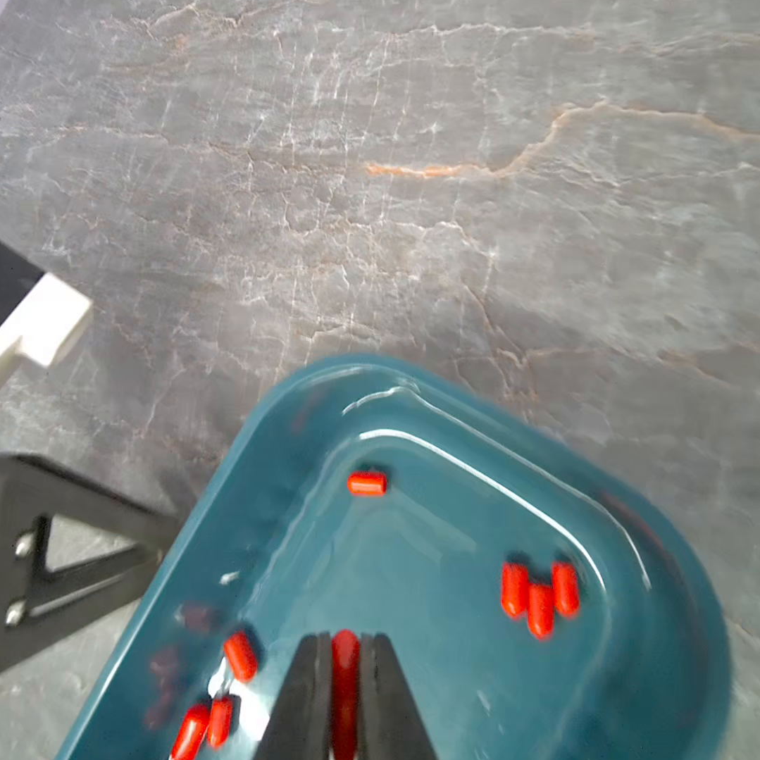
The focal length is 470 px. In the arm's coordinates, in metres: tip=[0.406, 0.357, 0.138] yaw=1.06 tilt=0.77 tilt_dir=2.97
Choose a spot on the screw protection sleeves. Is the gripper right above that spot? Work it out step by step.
Screw protection sleeves: at (345, 665)
Where the gripper would land: (341, 668)
Gap right in the image ≈ 0.004 m
Gap up in the image ≈ 0.003 m
Image right, in the arm's axes = (cos(yaw), sin(yaw)) = (cos(1.06), sin(1.06)) = (0.489, 0.872)
Image up, in the arm's axes = (-sin(yaw), cos(yaw)) = (-0.872, 0.489)
Move = gap right × image right + gap up × image up = 0.004 × (0.489, 0.872) + 0.003 × (-0.872, 0.489) = (-0.001, 0.005) m
Goal = tip + move = (0.406, 0.357) + (-0.001, 0.005) = (0.405, 0.362) m
Length of the move = √((-0.001)² + 0.005²) = 0.005 m
Lined up (within 0.02 m)? 0.005 < 0.02, so yes
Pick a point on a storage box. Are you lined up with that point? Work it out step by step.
Storage box: at (692, 630)
Where the gripper would land: (341, 668)
Gap right in the image ≈ 0.082 m
Gap up in the image ≈ 0.001 m
Image right, in the arm's axes = (cos(yaw), sin(yaw)) = (cos(1.06), sin(1.06)) = (0.489, 0.872)
Image up, in the arm's axes = (-sin(yaw), cos(yaw)) = (-0.872, 0.489)
Move = gap right × image right + gap up × image up = 0.082 × (0.489, 0.872) + 0.001 × (-0.872, 0.489) = (0.039, 0.072) m
Goal = tip + move = (0.406, 0.357) + (0.039, 0.072) = (0.445, 0.429) m
Length of the move = √(0.039² + 0.072²) = 0.082 m
Lined up (within 0.02 m)? 0.082 ≥ 0.02, so no
